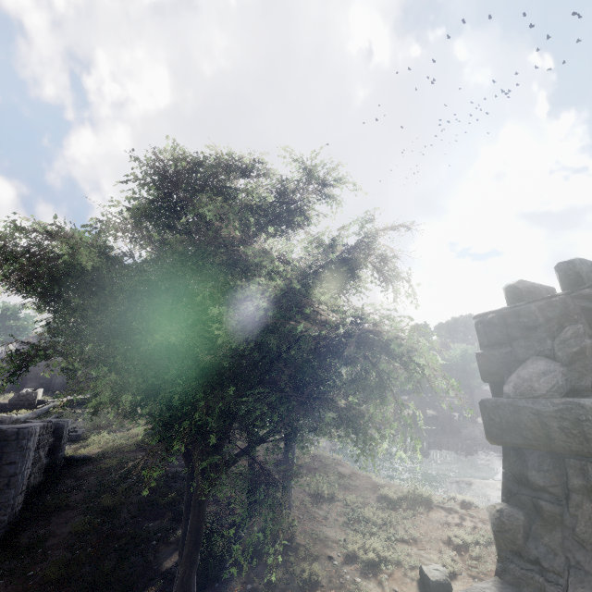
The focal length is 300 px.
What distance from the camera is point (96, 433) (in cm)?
1856

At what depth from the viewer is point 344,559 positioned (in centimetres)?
789

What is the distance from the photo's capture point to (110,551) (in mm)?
8102

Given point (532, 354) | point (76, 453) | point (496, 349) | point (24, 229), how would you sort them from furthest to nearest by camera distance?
point (76, 453)
point (24, 229)
point (496, 349)
point (532, 354)

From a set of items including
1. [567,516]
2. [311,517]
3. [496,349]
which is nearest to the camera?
[567,516]

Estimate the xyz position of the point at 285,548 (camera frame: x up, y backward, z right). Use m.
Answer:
(-6.87, -8.06, -0.29)

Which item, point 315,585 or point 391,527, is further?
point 391,527

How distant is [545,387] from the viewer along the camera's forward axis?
2.44 meters

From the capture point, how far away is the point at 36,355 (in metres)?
5.46

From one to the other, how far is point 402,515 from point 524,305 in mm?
10597

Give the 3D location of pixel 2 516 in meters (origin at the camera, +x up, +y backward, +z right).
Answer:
(-6.42, -8.61, -8.54)

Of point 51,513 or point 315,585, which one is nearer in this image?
point 315,585

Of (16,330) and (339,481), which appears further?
(16,330)

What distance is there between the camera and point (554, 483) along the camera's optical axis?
2180 mm

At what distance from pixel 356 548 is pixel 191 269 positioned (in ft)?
29.0

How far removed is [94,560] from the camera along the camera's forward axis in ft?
25.3

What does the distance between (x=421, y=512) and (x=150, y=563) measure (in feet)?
28.9

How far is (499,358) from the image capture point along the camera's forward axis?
3.12m

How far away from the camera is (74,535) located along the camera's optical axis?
8.78m

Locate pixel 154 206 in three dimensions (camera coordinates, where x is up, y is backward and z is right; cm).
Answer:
(167, -554, -264)

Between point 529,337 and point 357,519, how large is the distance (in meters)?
9.89

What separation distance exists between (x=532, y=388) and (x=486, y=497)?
27478mm

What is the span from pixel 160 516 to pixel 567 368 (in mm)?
11577
